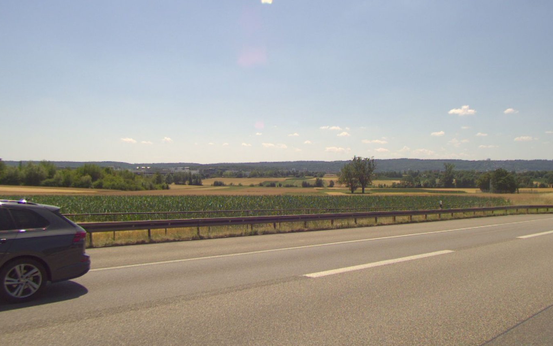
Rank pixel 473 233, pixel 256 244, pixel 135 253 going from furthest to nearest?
1. pixel 473 233
2. pixel 256 244
3. pixel 135 253

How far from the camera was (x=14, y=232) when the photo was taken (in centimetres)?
563

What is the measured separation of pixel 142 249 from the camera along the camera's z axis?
37.5 ft

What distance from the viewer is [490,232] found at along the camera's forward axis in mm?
17180

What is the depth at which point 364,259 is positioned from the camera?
9651 mm

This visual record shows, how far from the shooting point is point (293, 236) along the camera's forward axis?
1556cm

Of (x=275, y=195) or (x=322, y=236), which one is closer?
(x=322, y=236)

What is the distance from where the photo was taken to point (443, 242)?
1356cm

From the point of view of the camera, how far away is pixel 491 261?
9571 mm

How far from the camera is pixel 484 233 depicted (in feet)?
55.0

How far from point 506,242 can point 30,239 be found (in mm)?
13534

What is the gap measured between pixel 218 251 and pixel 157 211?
56.6 feet

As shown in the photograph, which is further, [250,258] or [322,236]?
[322,236]

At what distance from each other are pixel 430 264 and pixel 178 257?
5954mm

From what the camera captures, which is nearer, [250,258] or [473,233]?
[250,258]

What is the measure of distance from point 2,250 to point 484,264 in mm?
9103

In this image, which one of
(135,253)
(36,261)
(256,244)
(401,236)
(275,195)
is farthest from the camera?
(275,195)

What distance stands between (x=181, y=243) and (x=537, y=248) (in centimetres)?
1067

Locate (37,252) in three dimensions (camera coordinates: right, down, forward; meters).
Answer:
(-3.51, 1.11, 5.75)

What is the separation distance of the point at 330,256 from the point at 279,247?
2.26 m

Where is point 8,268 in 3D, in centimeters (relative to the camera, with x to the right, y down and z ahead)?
(-380, 130, 554)

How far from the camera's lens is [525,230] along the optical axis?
59.0ft

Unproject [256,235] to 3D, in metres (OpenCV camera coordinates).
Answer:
(-0.78, 2.35, 15.64)
